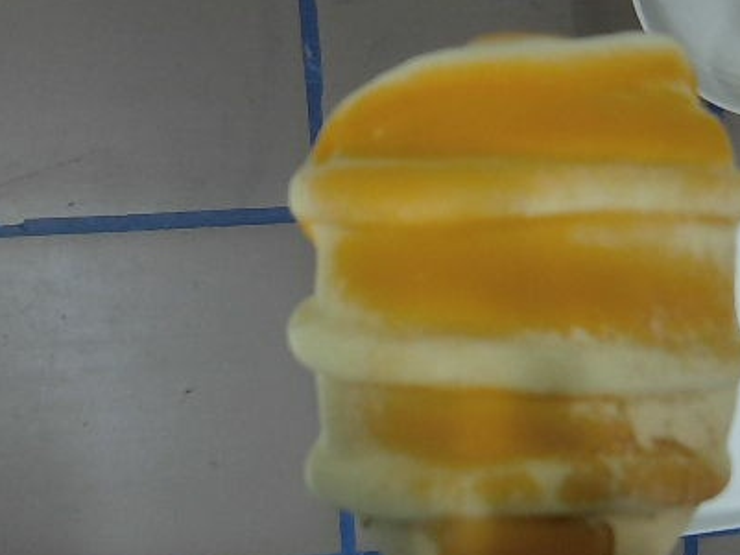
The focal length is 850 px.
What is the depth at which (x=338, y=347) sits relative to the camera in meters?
0.113

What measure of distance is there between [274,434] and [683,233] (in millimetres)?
472

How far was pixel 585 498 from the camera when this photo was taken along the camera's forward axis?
103 millimetres

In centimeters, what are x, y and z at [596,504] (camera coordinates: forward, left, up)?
(10.3, -2.8, -2.8)

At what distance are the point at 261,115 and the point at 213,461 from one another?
223mm

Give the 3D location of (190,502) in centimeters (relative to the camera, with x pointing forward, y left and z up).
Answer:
(56.6, 11.5, -14.6)

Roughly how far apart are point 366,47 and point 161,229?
16.1 centimetres

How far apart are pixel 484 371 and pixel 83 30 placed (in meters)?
0.446

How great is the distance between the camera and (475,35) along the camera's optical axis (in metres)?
0.488

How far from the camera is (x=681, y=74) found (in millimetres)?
116

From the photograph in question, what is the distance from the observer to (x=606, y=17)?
48.4 cm

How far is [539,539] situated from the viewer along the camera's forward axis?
0.104 metres

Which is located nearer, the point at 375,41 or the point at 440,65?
the point at 440,65

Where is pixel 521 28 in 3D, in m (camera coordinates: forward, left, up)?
(0.486, -0.087, 0.144)

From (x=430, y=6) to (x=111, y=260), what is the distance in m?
0.239

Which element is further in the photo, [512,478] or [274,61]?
[274,61]

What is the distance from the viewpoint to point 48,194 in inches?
20.12

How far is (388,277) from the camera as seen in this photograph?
110 mm

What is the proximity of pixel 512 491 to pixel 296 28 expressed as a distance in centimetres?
42.3

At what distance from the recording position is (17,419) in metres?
0.547
